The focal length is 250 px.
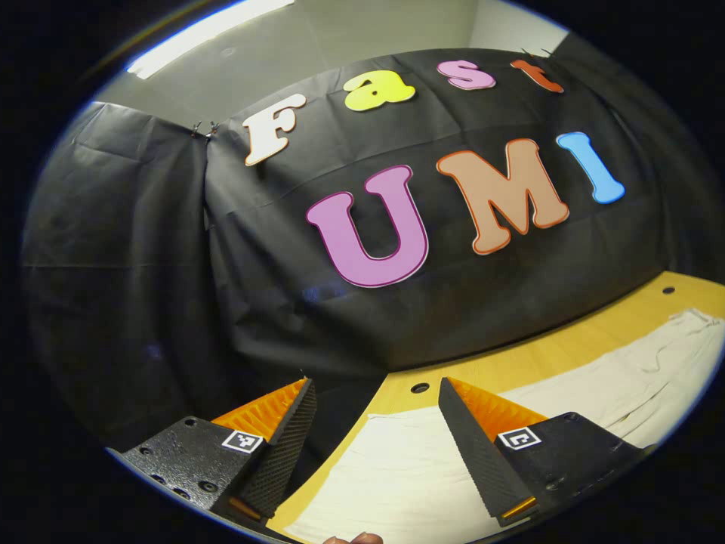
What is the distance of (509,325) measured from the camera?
0.576m

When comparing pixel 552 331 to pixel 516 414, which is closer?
pixel 516 414

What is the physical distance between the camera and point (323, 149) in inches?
24.77

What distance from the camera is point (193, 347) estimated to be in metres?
0.578

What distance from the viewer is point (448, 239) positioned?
578 millimetres

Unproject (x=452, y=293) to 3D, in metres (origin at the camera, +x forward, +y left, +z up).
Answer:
(0.599, -0.236, -0.064)

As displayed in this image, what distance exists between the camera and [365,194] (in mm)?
609

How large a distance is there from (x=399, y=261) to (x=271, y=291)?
15.40 inches

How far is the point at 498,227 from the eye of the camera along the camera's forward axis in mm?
542

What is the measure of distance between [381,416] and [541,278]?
58.8 centimetres

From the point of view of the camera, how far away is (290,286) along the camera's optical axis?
26.69 inches

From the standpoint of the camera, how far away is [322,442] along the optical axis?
2.268 feet

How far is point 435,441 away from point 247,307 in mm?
666

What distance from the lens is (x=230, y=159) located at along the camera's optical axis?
73.3 cm

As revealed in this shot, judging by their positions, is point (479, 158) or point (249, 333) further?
point (249, 333)

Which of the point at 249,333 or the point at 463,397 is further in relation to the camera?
the point at 249,333

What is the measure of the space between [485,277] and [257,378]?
81.8 cm

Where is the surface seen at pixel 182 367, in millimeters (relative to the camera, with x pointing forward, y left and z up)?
(509, 536, -310)

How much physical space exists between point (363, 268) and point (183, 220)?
2.168 feet

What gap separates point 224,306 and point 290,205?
0.433 metres

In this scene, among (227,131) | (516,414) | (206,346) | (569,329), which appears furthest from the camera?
(227,131)

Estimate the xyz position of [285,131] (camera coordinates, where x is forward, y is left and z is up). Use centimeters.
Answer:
(66.8, 26.9, 54.3)

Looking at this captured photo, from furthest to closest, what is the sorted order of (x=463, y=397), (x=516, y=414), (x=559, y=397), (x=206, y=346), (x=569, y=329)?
(x=206, y=346) → (x=569, y=329) → (x=559, y=397) → (x=463, y=397) → (x=516, y=414)
